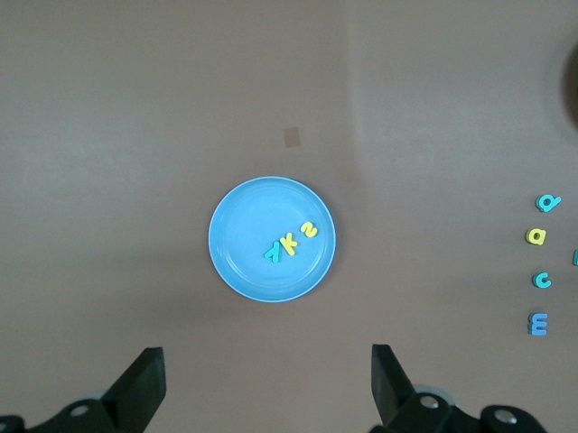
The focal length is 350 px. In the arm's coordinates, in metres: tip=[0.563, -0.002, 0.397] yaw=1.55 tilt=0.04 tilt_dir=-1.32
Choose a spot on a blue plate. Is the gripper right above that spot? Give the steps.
Blue plate: pixel (264, 209)
Where the gripper would land: (295, 234)
Gap right in the image ~ -0.049 m
Gap up in the image ~ 0.040 m
Image right, in the arm's axes = (cos(yaw), sin(yaw)) = (cos(1.55), sin(1.55)) = (0.021, 1.000)
Image up, in the arm's axes = (-sin(yaw), cos(yaw)) = (-1.000, 0.021)
Move = gap right * image right + gap up * image up = -0.049 * (0.021, 1.000) + 0.040 * (-1.000, 0.021) = (-0.041, -0.048) m
New position = tip + move = (0.563, -0.002) + (-0.041, -0.048) = (0.522, -0.050) m
Length of the move = sqrt((-0.041)**2 + (-0.048)**2) = 0.063 m
Lined up (within 0.02 m)? 0.063 >= 0.02, so no
